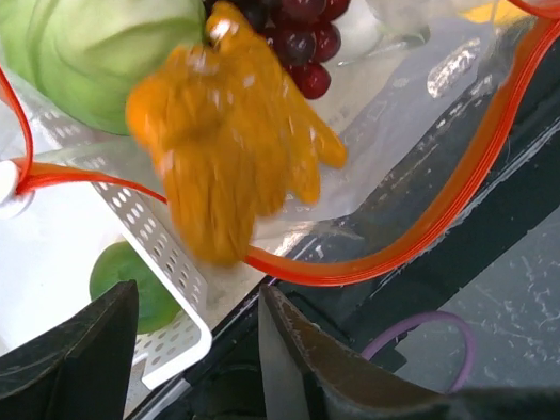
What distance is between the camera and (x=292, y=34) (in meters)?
0.207

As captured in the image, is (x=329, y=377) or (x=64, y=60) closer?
(x=329, y=377)

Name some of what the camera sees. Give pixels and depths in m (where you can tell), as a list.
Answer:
- clear zip-top bag [402,74]
- pale green cabbage [93,20]: 0.155 m

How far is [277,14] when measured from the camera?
8.10 inches

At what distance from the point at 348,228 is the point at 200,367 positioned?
0.177 metres

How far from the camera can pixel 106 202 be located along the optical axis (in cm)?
27.7

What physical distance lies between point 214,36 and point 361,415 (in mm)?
157

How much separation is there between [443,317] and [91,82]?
1.097 feet

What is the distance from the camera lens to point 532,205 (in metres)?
0.373

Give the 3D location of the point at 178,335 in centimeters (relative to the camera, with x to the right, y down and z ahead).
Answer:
(-7.6, 9.4, 33.7)

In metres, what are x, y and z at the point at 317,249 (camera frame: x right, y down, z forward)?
(0.029, 0.032, 0.379)

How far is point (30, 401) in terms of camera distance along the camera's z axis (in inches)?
2.33

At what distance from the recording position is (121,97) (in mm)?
177

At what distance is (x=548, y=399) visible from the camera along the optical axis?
0.115ft

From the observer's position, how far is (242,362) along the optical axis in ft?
1.304

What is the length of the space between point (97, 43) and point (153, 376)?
0.786 feet

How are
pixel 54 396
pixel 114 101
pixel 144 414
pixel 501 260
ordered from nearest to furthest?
pixel 54 396 → pixel 114 101 → pixel 501 260 → pixel 144 414

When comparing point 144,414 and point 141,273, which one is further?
point 144,414
